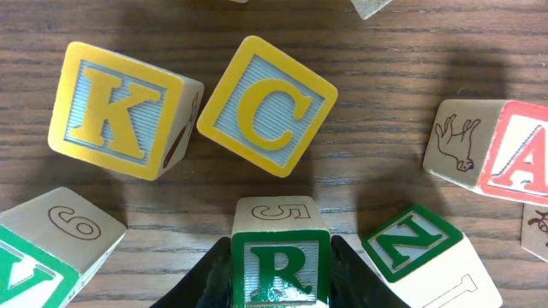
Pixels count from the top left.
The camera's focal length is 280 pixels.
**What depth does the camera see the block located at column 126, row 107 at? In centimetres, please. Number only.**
7.2

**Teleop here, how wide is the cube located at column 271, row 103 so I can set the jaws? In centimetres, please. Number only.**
2.9

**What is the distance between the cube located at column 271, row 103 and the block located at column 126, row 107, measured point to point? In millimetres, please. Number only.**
38

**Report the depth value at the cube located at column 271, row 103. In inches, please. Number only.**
2.9

